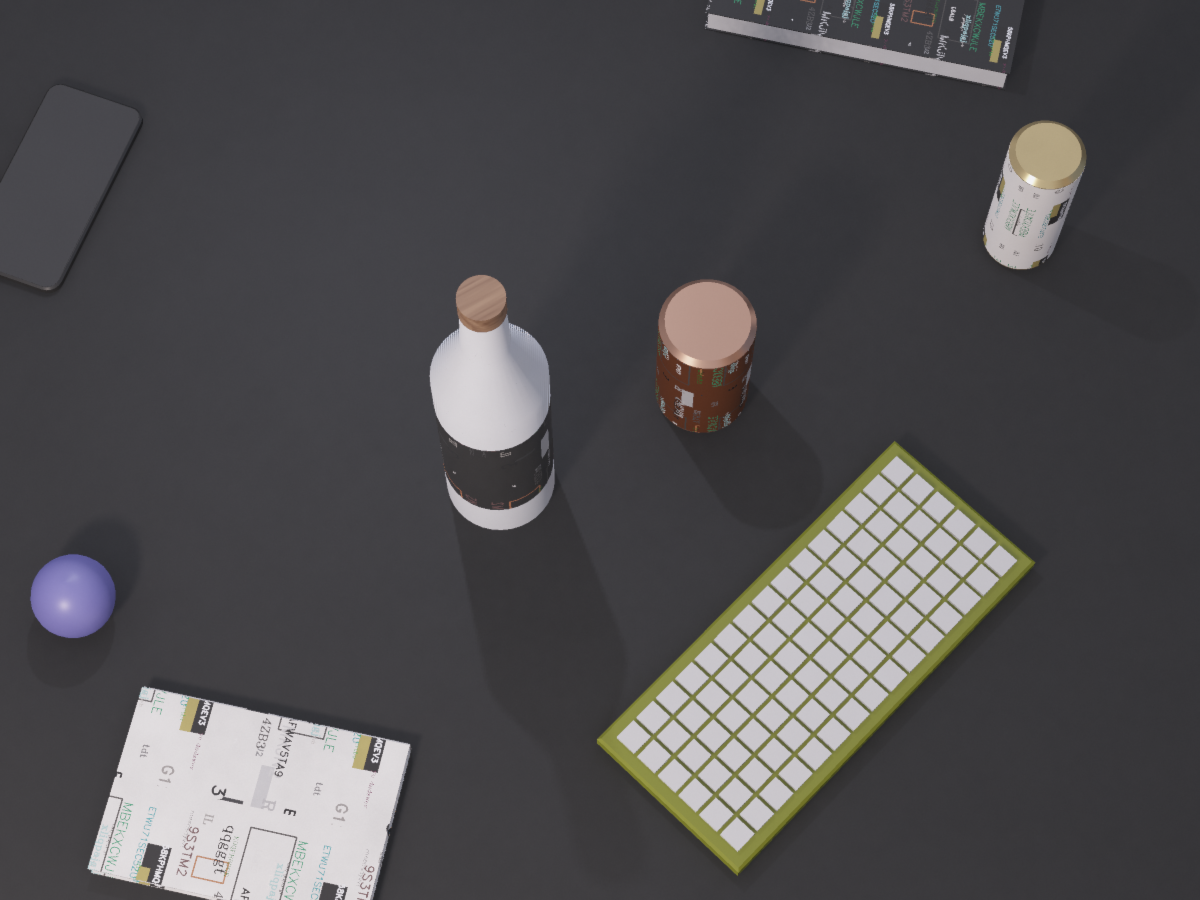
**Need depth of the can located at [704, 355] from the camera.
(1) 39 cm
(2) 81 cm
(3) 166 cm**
3

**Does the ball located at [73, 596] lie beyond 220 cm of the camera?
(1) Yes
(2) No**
2

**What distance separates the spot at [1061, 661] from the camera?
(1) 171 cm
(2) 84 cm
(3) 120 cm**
1

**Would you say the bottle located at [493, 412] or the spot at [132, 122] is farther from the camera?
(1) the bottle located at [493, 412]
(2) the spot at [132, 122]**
2

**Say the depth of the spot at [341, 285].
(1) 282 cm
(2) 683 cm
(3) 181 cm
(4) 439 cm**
3

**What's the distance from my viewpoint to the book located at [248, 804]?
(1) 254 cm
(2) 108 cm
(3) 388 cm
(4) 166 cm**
4

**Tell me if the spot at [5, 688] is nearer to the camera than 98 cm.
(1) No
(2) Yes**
1

